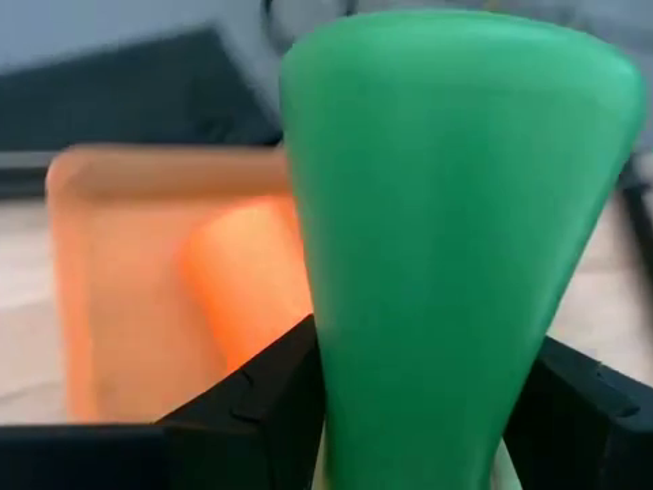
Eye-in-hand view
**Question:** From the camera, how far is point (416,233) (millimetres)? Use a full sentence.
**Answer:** The distance from the camera to point (416,233) is 63mm.

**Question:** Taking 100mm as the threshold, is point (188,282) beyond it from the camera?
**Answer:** yes

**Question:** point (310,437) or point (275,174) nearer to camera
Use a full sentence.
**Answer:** Comparing point (310,437) with point (275,174), the nearer to the camera is point (310,437).

